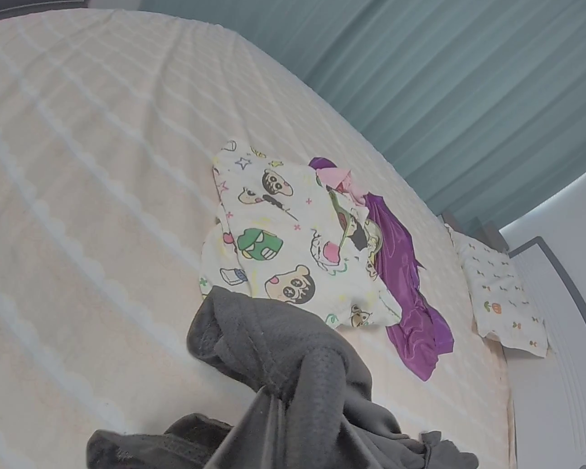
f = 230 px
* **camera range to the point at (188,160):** 31 cm.
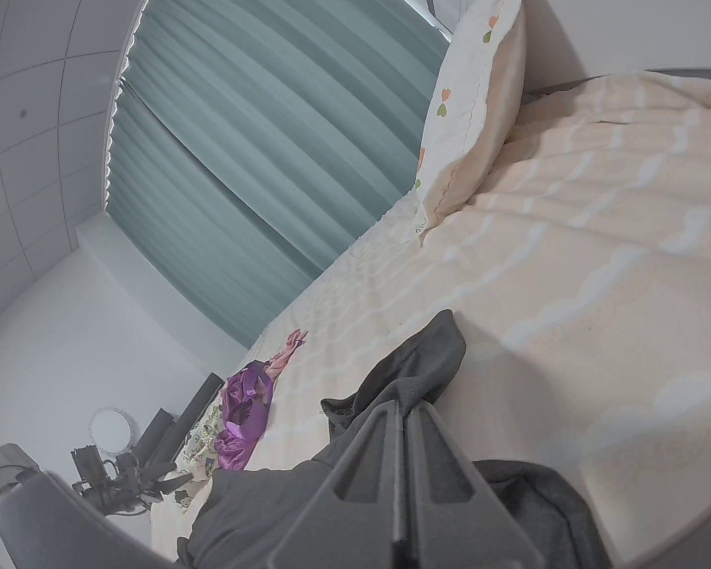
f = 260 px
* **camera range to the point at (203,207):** 176 cm.
